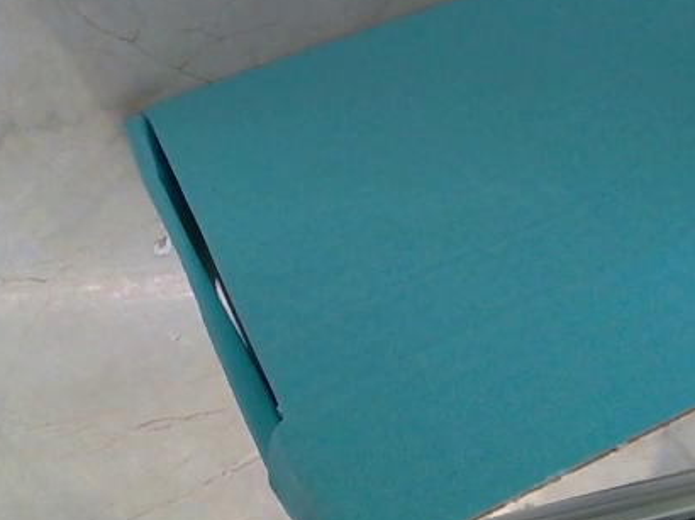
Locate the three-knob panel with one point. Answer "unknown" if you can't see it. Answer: unknown
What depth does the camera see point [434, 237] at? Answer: 11.8 cm
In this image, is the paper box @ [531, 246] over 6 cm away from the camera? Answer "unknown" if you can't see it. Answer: yes
